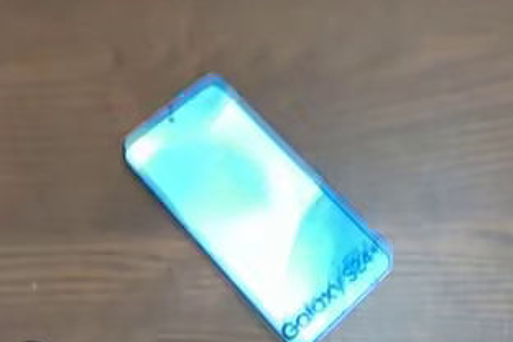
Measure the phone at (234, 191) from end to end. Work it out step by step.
Physical span ≈ 16.0 cm
Opposite edges: (157, 114), (351, 308)
Span in pixels = √((351 − 157)² + (308 − 114)²) = 274 px
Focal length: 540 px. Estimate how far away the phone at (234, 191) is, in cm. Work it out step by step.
Distance = focal length × physical span / span in pixels = 540 × 16.0 / 274 = 31.5 cm
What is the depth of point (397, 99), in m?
0.339
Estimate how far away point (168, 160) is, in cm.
31.0
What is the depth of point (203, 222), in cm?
29.8
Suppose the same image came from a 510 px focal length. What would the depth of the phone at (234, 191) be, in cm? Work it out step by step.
Distance = focal length × physical span / span in pixels = 510 × 16.0 / 274 = 29.8 cm
